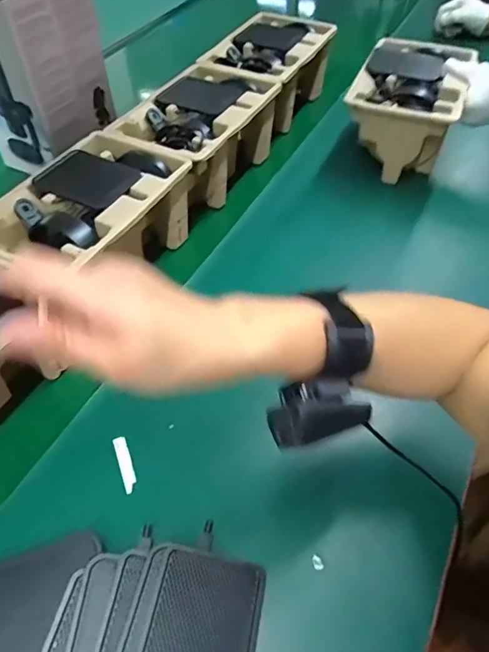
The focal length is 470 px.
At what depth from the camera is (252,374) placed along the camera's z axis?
259mm

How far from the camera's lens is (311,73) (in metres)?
0.83

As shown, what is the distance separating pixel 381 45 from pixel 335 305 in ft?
2.10

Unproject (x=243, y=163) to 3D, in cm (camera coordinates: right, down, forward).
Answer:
(-0.2, -25.1, 74.3)

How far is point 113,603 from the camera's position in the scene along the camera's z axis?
1.079ft

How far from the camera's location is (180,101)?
25.52 inches

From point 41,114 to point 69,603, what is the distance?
1.910 feet

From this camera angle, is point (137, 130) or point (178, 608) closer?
point (178, 608)

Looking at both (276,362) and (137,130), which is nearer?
(276,362)

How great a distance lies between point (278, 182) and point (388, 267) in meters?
0.21

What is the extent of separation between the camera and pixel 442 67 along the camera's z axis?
69.3 centimetres

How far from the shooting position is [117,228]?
1.577ft

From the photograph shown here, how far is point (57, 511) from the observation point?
40.8 centimetres

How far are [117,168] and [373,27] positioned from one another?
1253mm

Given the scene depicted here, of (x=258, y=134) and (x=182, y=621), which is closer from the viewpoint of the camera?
(x=182, y=621)

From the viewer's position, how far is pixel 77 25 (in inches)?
25.35

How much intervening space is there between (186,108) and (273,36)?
0.857 ft

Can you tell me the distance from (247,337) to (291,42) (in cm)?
70.0

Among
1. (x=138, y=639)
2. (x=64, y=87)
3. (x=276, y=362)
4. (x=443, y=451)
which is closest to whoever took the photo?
(x=276, y=362)

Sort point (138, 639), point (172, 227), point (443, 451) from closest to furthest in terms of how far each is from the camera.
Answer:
point (138, 639) → point (443, 451) → point (172, 227)

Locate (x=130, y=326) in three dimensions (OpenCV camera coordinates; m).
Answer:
(-0.055, 0.001, 0.229)

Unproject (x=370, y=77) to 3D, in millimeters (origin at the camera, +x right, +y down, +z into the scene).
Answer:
(172, -338, 662)

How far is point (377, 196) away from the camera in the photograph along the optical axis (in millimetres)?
697
